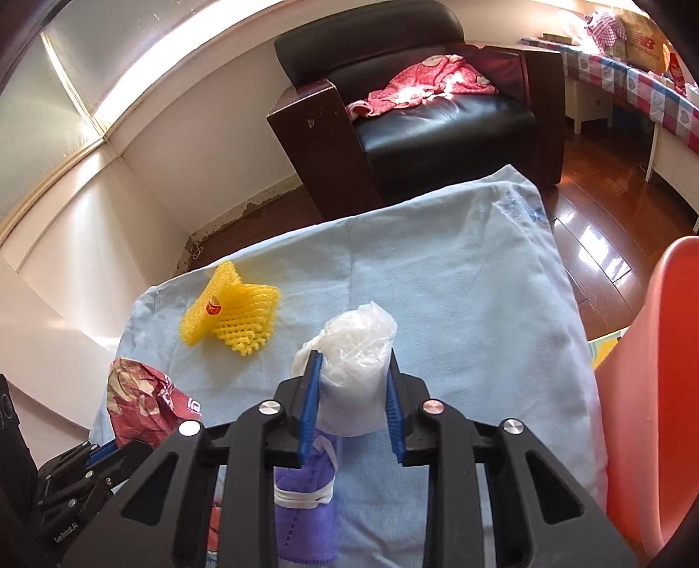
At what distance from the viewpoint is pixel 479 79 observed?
66.7 centimetres

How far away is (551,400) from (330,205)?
73.7 centimetres

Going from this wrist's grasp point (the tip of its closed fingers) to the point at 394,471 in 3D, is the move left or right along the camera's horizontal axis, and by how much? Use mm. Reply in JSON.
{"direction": "right", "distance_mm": 23}

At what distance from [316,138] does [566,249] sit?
2.624 feet

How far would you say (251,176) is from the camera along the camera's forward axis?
53.38 inches

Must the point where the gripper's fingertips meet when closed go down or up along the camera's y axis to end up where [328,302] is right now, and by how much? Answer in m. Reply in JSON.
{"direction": "up", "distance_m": 0.025}

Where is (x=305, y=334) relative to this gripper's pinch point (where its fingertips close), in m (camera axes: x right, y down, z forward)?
(-0.035, -0.001, 0.069)

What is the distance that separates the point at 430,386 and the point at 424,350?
0.079 ft

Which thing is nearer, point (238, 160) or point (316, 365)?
point (316, 365)

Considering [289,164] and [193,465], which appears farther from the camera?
[289,164]

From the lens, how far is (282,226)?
4.113 ft

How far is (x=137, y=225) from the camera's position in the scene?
42.63 inches

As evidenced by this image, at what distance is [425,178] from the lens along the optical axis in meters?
0.70

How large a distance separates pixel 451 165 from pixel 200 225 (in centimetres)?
150.6

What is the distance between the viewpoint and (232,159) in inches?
48.83

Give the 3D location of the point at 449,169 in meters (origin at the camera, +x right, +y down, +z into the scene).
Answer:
(0.278, -0.336, 0.674)

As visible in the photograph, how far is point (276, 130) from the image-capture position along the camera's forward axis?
559 millimetres

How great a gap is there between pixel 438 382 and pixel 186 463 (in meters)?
0.13

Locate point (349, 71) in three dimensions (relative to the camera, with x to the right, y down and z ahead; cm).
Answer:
(-0.4, -85.7, 81.5)

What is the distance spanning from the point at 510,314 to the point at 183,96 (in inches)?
59.51

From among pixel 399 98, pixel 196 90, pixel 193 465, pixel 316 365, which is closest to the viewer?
pixel 193 465

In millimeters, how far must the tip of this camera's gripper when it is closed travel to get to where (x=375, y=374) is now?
28

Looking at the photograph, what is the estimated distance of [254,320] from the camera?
0.20 meters

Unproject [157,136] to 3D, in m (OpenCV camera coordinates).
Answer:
(-1.022, -0.801, 0.983)

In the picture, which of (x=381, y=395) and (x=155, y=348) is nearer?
(x=381, y=395)

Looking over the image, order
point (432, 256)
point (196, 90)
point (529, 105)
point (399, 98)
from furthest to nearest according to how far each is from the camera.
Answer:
point (196, 90) > point (399, 98) > point (529, 105) > point (432, 256)

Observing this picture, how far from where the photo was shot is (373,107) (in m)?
0.75
